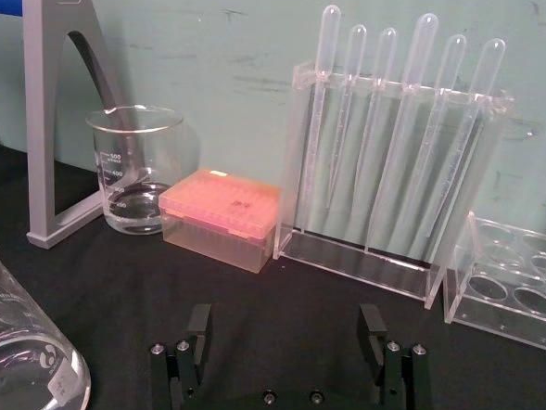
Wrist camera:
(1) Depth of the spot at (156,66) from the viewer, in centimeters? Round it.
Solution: About 40 centimeters
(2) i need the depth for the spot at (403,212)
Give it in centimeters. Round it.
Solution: About 37 centimeters
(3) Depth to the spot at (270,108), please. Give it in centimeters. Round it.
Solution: About 38 centimeters
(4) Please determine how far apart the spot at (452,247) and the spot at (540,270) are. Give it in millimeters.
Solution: About 65 millimeters
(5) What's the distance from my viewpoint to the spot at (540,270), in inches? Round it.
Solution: About 11 inches
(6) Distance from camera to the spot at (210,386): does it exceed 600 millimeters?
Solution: No
